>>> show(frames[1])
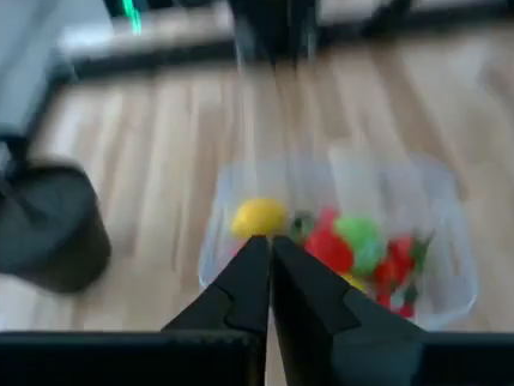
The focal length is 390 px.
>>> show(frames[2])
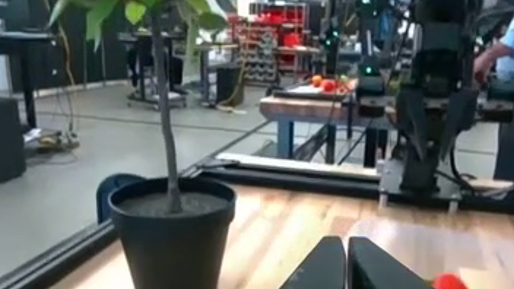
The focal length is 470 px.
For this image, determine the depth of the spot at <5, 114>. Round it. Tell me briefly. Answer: Somewhere near 3.29 m.
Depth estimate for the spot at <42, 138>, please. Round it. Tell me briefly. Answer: 3.89 m or so.
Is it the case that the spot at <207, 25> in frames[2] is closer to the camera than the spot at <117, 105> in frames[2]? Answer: yes
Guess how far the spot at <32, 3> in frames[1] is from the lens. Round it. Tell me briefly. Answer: Somewhere near 2.84 m.
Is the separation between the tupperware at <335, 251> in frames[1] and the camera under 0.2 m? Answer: no
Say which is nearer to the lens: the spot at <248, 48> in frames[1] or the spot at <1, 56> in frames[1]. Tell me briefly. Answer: The spot at <248, 48> in frames[1], it seems.
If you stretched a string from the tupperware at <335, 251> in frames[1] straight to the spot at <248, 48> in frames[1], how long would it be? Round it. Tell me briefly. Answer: That's roughly 0.38 m.
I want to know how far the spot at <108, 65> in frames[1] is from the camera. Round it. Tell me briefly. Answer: That's 0.62 m.
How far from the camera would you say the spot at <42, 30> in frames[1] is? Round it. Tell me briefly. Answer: About 2.58 m.
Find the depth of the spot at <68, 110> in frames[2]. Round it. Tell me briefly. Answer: 5.14 m.
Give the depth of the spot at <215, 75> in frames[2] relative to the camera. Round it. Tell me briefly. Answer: The spot at <215, 75> in frames[2] sits about 5.21 m away.
